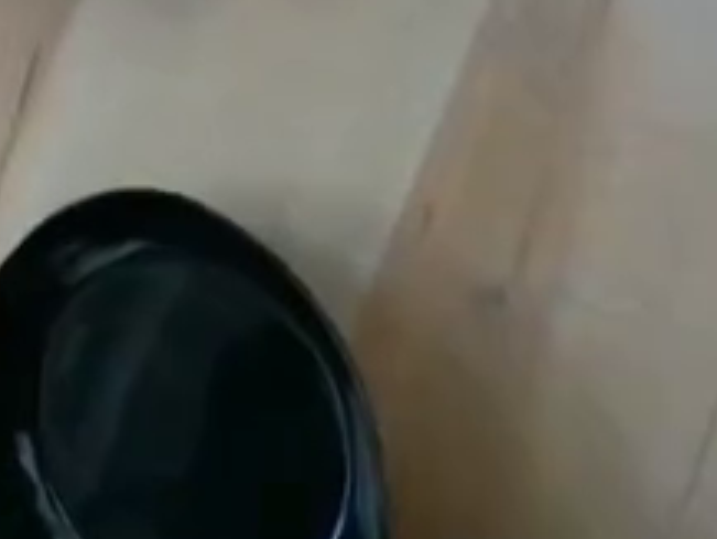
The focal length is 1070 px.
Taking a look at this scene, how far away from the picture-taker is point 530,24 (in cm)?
12.3

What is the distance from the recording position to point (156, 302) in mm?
112

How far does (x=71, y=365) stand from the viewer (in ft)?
0.37

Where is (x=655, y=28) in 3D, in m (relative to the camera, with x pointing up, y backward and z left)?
(0.025, -0.121, -0.031)

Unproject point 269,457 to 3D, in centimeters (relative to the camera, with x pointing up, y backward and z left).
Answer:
(-1.9, -10.8, 0.9)

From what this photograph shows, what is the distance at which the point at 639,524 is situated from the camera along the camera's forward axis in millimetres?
120

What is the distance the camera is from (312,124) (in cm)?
12.7

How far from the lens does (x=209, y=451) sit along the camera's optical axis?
0.362ft

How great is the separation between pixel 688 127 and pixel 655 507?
41 millimetres

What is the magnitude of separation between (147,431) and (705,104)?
68mm

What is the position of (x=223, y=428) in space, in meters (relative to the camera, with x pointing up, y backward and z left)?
(-0.017, -0.110, 0.014)

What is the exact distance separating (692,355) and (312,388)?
4.2 centimetres

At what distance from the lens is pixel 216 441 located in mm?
110

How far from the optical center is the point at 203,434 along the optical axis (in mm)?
111

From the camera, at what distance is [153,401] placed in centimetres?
11.2
